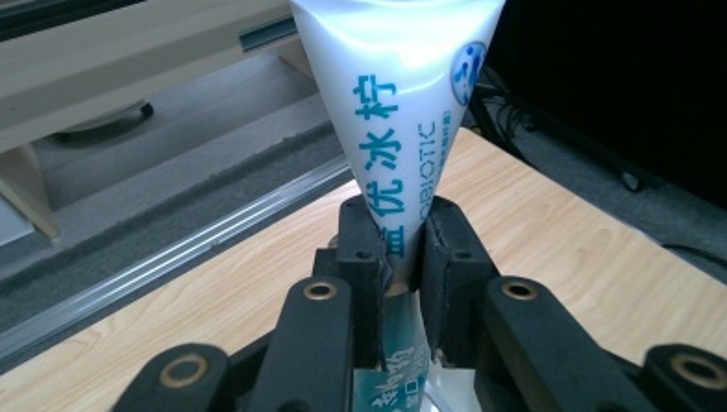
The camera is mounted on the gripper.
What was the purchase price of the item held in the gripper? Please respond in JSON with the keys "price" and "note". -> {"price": null, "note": "The purchase price cannot be determined from the photo."}
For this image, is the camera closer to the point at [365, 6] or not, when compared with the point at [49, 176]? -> Yep.
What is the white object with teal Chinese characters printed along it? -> It is a squeezable tube that resembles a toothpaste tube.
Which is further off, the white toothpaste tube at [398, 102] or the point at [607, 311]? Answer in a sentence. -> Looking at the white toothpaste tube at [398, 102] and the point at [607, 311], the one further back is the point at [607, 311].
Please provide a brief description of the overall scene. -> A black gripper is holding a white and teal tube with printed lettering above a light wooden surface. A grey floor is visible beyond the surface, with a metal strip on the left and a dark area with cables on the right.
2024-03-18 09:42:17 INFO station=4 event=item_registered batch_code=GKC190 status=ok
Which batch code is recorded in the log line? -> The batch code is GKC190.
